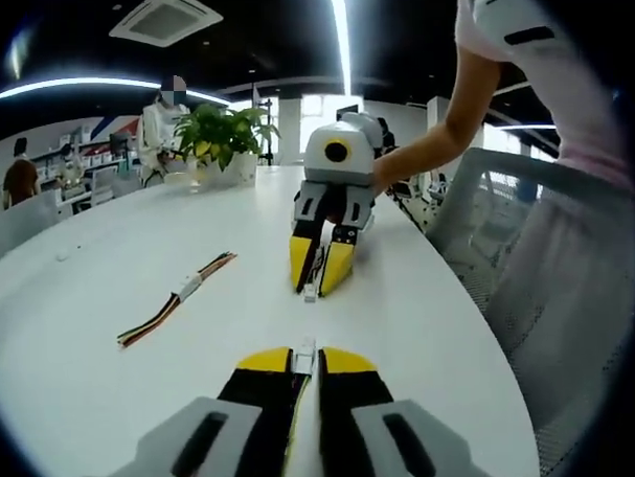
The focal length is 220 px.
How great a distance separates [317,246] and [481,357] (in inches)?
7.02

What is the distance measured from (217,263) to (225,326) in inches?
3.73

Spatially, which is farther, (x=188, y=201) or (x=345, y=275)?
(x=188, y=201)

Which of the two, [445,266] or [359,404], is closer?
[359,404]

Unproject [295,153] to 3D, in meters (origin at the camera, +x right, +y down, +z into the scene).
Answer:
(-0.528, -2.092, 5.124)

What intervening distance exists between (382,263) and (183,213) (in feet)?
1.35

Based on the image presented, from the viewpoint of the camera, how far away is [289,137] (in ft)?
16.55

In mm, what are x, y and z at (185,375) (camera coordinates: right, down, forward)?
(-79, 82, 96)

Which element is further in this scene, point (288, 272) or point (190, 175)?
point (190, 175)

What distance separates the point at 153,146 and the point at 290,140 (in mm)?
4459

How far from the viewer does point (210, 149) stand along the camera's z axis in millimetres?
589

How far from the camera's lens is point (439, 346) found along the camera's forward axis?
12.6 cm

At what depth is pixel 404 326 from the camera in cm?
14.8

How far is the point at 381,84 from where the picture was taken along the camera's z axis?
3.84 m

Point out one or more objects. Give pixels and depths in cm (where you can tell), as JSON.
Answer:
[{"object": "white table", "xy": [103, 332]}, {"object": "small white connector", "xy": [305, 349], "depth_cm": 11.8}, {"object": "spare joined cable", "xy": [176, 300]}]

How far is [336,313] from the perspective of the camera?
0.538 feet

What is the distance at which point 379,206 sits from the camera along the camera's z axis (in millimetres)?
504

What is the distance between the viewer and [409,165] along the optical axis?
328 mm
